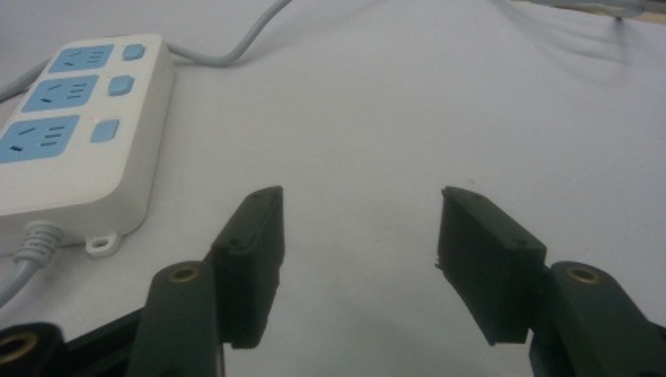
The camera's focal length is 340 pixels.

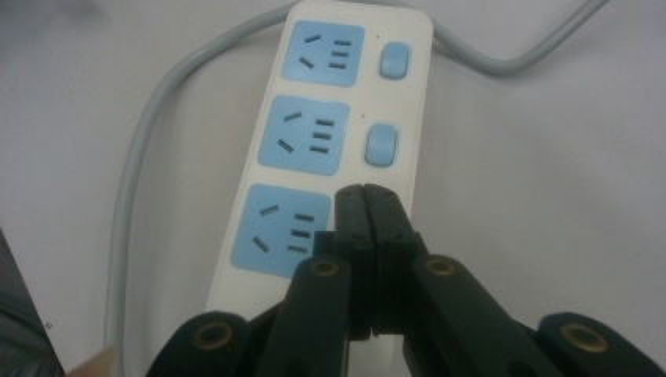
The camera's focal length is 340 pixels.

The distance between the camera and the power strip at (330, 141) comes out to 0.143 meters.
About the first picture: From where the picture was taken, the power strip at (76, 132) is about 0.175 meters away.
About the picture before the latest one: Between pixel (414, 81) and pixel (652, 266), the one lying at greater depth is pixel (414, 81).
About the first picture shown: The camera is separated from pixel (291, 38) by 0.303 meters.
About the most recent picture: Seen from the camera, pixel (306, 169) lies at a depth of 0.140 meters.
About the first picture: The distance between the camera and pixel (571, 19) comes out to 0.327 meters.
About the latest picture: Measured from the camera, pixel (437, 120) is 0.174 meters away.
